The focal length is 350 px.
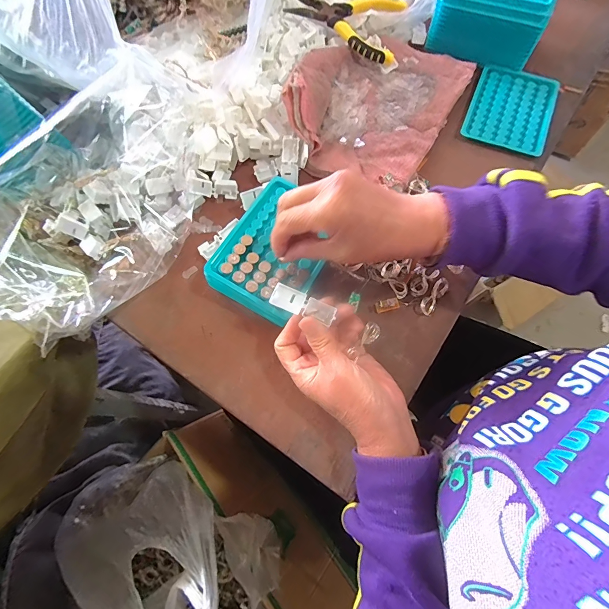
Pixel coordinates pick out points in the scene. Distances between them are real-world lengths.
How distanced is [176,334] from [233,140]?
224mm

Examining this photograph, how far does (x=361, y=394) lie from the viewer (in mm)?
266

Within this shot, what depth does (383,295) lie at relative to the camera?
353 millimetres

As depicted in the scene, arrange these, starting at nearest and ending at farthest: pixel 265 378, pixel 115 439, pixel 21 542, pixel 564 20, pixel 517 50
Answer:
pixel 265 378 → pixel 517 50 → pixel 564 20 → pixel 21 542 → pixel 115 439

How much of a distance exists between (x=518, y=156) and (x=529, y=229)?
22.6 cm

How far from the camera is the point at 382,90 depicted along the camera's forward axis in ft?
1.457

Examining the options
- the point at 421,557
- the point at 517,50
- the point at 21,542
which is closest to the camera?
the point at 421,557

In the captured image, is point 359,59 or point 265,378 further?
point 359,59

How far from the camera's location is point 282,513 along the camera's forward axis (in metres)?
0.553

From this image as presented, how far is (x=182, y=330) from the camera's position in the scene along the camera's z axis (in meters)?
0.352

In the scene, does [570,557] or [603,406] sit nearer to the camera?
[570,557]

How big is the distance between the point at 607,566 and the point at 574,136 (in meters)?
1.483

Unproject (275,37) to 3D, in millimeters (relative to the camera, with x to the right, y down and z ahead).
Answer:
(-39, -354, 458)

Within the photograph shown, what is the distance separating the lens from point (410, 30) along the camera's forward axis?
0.482 meters

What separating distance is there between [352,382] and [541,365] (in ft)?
0.525

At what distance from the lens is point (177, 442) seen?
53.3 centimetres

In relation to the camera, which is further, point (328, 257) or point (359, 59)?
point (359, 59)

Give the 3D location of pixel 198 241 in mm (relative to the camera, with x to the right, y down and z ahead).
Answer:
(-120, -71, 390)

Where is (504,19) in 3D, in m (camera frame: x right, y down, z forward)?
(0.236, -0.336, 0.408)

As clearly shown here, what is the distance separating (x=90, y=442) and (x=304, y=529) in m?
0.448

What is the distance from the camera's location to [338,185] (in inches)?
9.65

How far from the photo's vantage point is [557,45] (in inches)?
18.73

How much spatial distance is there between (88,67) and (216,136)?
0.403 ft
